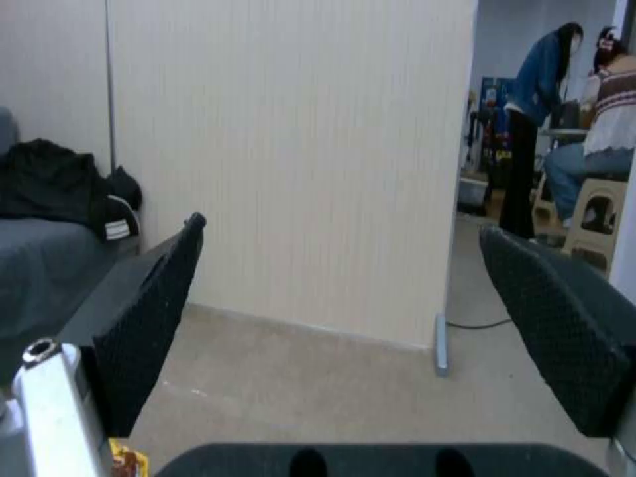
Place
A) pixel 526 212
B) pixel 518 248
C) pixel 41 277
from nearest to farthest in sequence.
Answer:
pixel 518 248
pixel 41 277
pixel 526 212

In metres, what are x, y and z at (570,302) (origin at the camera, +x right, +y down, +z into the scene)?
(0.063, 0.011, 0.079)

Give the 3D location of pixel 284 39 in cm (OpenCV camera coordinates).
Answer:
(-10.8, -51.6, 109.5)

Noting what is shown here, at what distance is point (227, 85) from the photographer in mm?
1152

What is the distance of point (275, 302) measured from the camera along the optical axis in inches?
48.62

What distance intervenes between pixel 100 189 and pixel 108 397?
1.37 metres

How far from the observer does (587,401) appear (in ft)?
0.25

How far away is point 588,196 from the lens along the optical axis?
219.8 centimetres

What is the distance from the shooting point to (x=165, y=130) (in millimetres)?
1218

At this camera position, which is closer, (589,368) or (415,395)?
(589,368)

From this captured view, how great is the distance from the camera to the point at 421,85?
1.04 meters

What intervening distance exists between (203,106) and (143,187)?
1.155 feet

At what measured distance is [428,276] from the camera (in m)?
1.12

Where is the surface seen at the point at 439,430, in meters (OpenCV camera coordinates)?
(0.317, 0.365, 0.826)

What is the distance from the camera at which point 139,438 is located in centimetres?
73.9

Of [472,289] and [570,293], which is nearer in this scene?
[570,293]

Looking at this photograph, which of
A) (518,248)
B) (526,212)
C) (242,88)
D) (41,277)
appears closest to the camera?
(518,248)

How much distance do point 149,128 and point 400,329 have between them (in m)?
1.10

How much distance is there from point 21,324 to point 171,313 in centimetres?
103.9

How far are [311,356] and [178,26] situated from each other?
3.255 ft

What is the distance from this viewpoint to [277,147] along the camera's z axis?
3.775 feet

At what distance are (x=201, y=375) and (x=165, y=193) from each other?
58.8cm

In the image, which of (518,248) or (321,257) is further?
(321,257)
